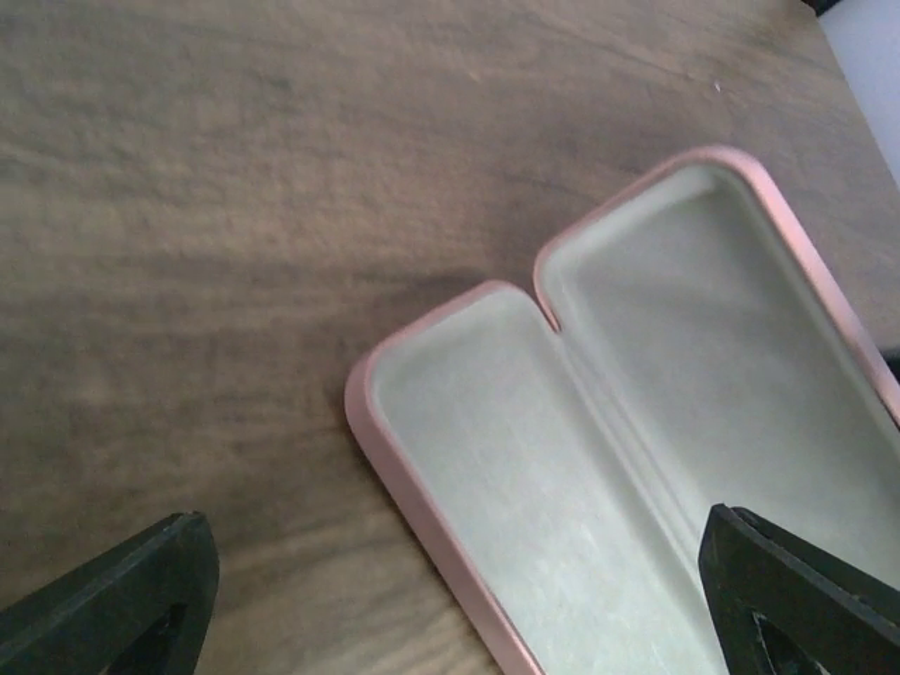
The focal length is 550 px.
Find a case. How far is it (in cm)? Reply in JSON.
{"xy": [554, 442], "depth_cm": 16.3}
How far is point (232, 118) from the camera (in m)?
0.150
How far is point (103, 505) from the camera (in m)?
0.106
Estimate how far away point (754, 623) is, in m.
0.080
